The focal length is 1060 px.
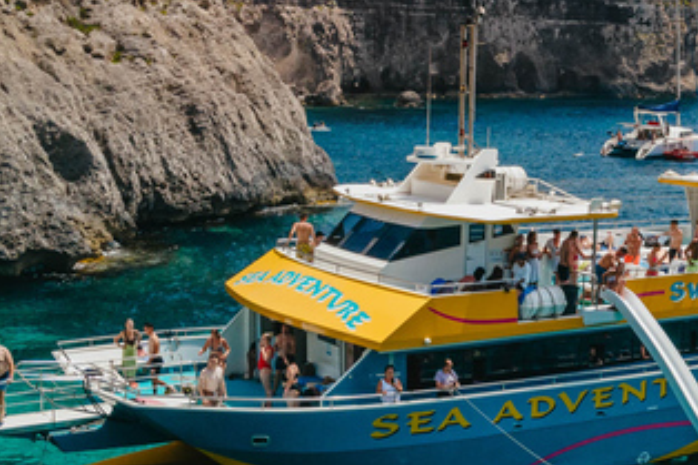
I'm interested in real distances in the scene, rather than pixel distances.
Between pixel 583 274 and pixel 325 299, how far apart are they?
533cm

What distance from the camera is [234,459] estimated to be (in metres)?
18.2

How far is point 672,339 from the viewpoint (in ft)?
69.4

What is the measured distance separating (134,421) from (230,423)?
161cm

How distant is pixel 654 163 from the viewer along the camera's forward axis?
75426mm

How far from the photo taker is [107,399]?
18.3 meters

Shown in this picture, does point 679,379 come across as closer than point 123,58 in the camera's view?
Yes

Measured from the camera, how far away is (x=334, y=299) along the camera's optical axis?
19.3 m

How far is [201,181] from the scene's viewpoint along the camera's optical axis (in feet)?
150

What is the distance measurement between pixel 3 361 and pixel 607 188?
47017 mm

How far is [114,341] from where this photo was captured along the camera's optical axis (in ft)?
74.5

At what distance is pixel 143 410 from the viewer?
17.3m

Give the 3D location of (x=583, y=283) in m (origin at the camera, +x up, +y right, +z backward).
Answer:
(-1.00, 4.60, -20.48)

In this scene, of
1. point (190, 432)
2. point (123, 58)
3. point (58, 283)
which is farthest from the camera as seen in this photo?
point (123, 58)

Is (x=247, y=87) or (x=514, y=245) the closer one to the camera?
(x=514, y=245)

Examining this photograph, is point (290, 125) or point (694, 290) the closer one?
point (694, 290)

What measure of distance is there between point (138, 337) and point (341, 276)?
4435 mm

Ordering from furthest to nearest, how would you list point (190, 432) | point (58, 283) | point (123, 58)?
point (123, 58) → point (58, 283) → point (190, 432)

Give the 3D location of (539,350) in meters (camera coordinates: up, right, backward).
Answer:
(-2.24, 3.61, -19.91)

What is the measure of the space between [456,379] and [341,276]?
303 cm

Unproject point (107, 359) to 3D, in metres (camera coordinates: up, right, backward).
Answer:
(-2.42, -4.46, -21.01)

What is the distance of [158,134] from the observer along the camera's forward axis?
4390 centimetres

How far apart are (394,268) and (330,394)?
2817 mm
